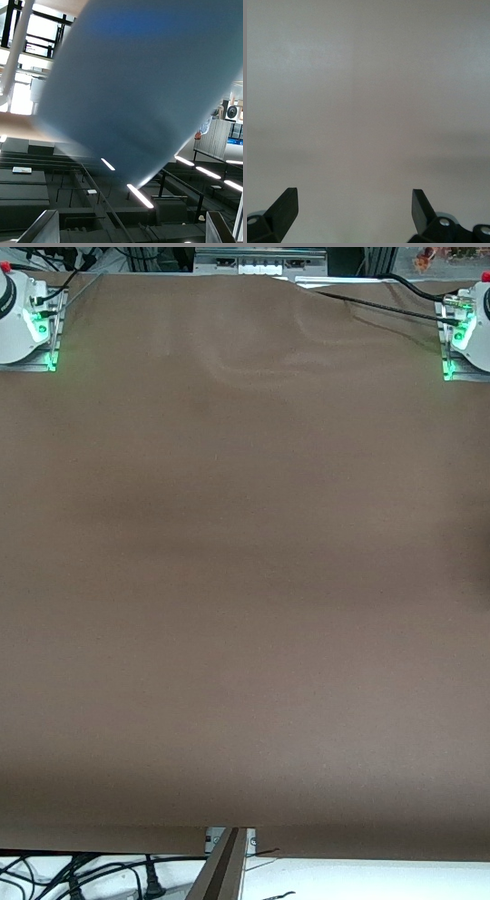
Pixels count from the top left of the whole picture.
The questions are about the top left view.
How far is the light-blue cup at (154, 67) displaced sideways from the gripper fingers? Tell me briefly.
Just about 1.3 centimetres to the right.
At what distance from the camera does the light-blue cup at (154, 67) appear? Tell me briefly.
Around 11.4 centimetres.
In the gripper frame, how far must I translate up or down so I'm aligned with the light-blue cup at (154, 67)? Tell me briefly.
Just 9.1 centimetres up.
